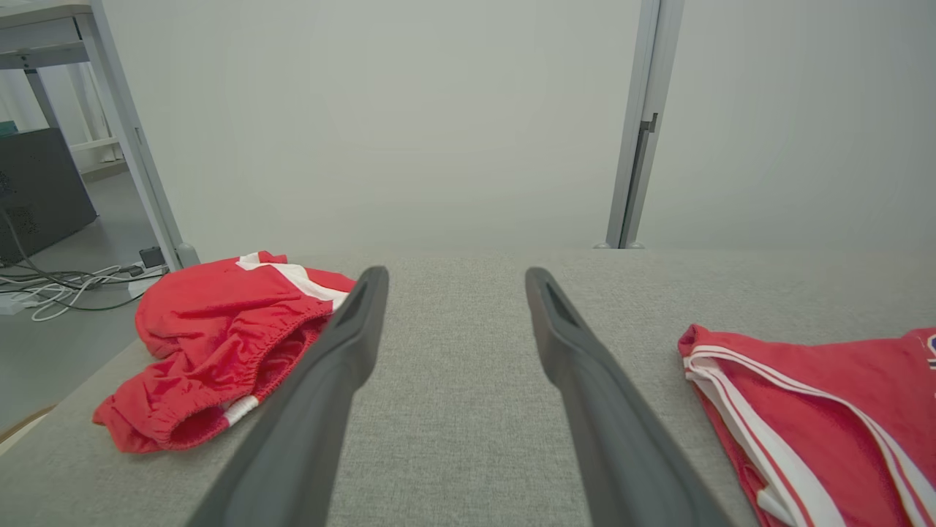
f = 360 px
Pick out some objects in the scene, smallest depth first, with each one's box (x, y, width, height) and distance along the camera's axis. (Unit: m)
red jacket: [93, 252, 261, 200]; 0.282 m
black power adapter: [139, 247, 26, 22]; 1.195 m

